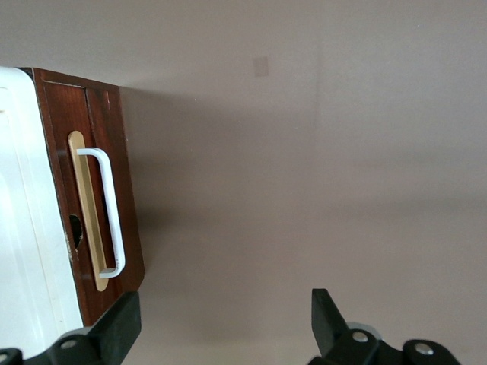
Question: Compared with the jaws, is the handle at pixel 110,213 on the left or the right?
Answer: left

